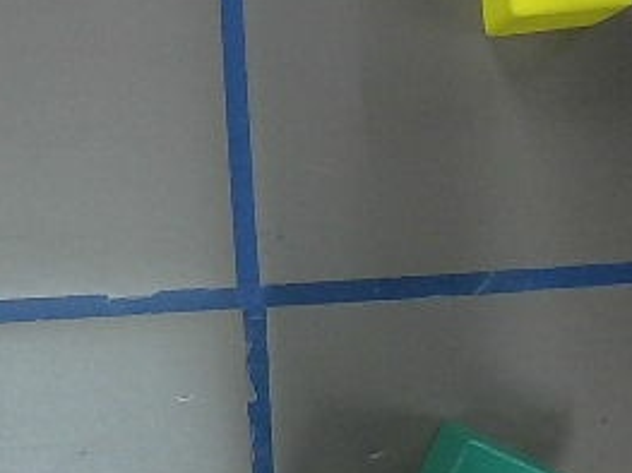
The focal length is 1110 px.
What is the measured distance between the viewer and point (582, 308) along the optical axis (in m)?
0.498

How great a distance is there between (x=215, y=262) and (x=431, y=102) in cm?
11.7

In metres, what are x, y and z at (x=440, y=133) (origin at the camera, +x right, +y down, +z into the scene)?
(0.054, -0.045, 0.492)

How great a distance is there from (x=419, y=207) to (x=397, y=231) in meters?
0.014

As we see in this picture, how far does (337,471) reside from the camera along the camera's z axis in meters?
0.490

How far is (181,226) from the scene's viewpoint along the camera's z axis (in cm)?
48.3

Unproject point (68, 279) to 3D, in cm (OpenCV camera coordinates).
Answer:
(-10.8, 1.9, 47.9)

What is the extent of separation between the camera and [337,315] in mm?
489

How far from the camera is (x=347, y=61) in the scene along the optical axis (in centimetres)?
48.8

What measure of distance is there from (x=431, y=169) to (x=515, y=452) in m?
0.131

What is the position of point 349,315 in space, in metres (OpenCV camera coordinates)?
(0.015, 0.035, 0.489)

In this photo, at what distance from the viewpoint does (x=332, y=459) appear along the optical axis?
489 mm

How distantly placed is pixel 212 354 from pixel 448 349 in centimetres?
10.4

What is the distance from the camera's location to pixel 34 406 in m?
0.478

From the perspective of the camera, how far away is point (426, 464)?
0.482 metres

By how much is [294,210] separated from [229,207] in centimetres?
2.8

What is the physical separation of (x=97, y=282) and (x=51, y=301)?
0.071ft

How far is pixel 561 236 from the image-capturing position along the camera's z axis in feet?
1.629
